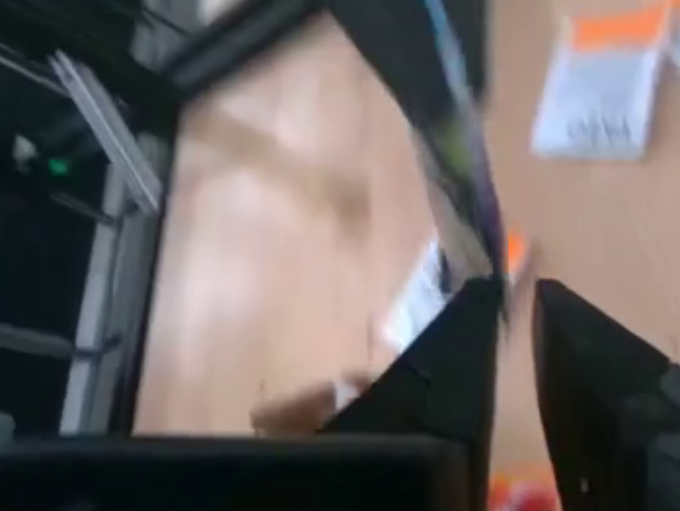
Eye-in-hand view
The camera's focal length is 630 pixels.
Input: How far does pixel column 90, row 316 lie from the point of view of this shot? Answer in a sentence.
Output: Relative to the camera, pixel column 90, row 316 sits at a depth of 2539 mm.
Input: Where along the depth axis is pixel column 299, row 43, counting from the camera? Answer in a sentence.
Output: Looking through the camera, pixel column 299, row 43 is about 532 mm away.
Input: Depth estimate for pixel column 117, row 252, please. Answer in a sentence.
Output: The distance from the camera to pixel column 117, row 252 is 2638 mm.
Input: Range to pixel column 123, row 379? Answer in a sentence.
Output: Pixel column 123, row 379 appears at a camera distance of 529 mm.
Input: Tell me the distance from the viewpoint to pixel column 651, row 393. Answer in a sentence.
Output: The photo places pixel column 651, row 393 at a depth of 64 mm.
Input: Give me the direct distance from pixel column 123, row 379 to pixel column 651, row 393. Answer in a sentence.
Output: A string stretched from pixel column 123, row 379 to pixel column 651, row 393 would measure 512 mm.
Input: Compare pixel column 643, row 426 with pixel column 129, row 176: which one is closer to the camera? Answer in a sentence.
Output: Of pixel column 129, row 176 and pixel column 643, row 426, the one nearer the lens is pixel column 643, row 426.
